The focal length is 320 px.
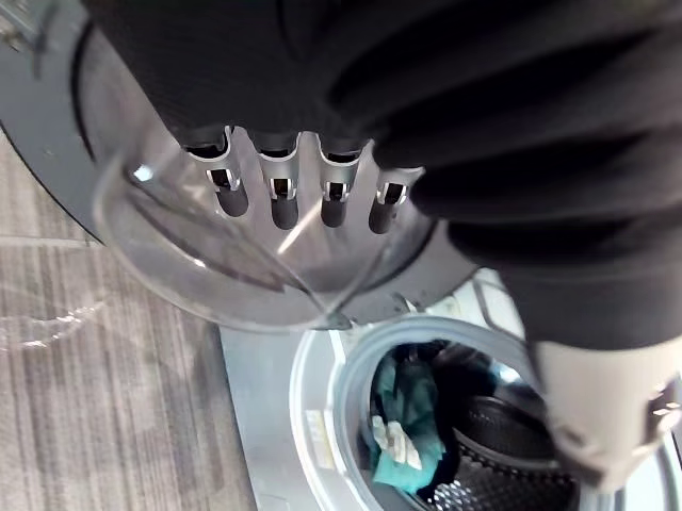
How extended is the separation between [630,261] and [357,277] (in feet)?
0.849

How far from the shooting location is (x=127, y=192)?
268 millimetres

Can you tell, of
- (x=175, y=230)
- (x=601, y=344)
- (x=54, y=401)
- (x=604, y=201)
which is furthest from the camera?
(x=54, y=401)

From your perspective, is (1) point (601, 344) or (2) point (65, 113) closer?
(1) point (601, 344)

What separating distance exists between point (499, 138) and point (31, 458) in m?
0.617

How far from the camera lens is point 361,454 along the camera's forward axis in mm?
489

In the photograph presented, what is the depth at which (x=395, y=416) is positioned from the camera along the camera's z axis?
0.486m

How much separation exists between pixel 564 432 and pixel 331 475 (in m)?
0.429

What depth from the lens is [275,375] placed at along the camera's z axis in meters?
0.564

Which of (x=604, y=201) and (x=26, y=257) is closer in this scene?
(x=604, y=201)

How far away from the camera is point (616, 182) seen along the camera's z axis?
64 mm

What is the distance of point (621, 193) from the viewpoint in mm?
65

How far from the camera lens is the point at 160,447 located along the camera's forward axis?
1.694ft

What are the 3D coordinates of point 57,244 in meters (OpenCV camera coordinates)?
(-0.443, -0.034, 0.484)

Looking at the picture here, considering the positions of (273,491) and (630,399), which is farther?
(273,491)

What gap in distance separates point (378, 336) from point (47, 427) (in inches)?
18.03

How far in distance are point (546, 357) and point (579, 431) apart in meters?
0.065

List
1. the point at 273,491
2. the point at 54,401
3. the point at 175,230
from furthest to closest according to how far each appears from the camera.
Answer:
the point at 273,491, the point at 54,401, the point at 175,230

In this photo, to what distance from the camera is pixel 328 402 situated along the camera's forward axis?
50.4 centimetres

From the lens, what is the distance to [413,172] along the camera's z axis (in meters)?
0.139

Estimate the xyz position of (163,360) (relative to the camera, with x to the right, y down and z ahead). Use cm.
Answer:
(-32.0, 16.0, 55.3)

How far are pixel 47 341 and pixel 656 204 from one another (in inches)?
24.84

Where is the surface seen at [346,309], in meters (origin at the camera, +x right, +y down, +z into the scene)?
(-0.004, 0.049, 0.369)
